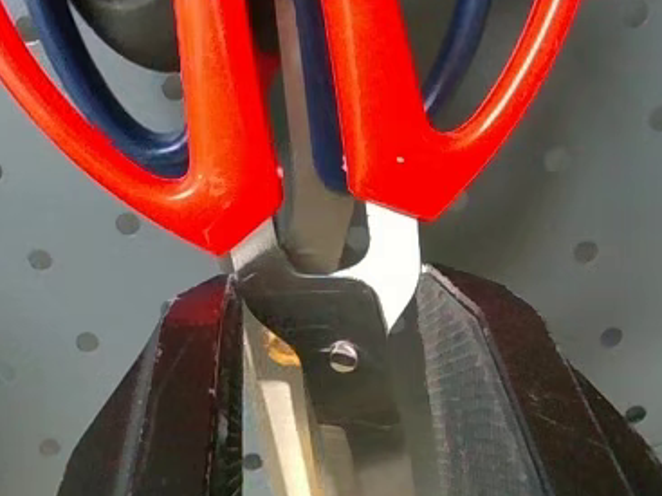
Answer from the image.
1. What's the z-distance of the red scissors at <365, 31> from the camera in cm? Round it.
The red scissors at <365, 31> is at a depth of 8 centimetres.
2. How far away from the viewer does point <542, 350> sit in cm? Round it.
Seen from the camera, point <542, 350> lies at a depth of 8 centimetres.
3. Is point <311, 327> nearer the camera than point <347, 45>, or is it the reverse?
For point <311, 327> versus point <347, 45>, closer to the camera is point <347, 45>.
4. Give an estimate of the distance between point <347, 45> and point <542, 350>. Answer in cm. Round it.
distance from point <347, 45> to point <542, 350> is roughly 4 centimetres
5. Measure how much further back point <587, 296> is relative to point <352, 296>. Answer in cm. Round it.
The distance from the camera to point <587, 296> exceeds that to point <352, 296> by 11 centimetres.
6. Now find how far point <587, 296> is from the red scissors at <365, 31>. Answer in cm. Round it.
The distance from the red scissors at <365, 31> to point <587, 296> is 15 centimetres.
7. Depth of point <237, 334> from the viewer in cm? Round it.
The distance between the lens and point <237, 334> is 9 centimetres.
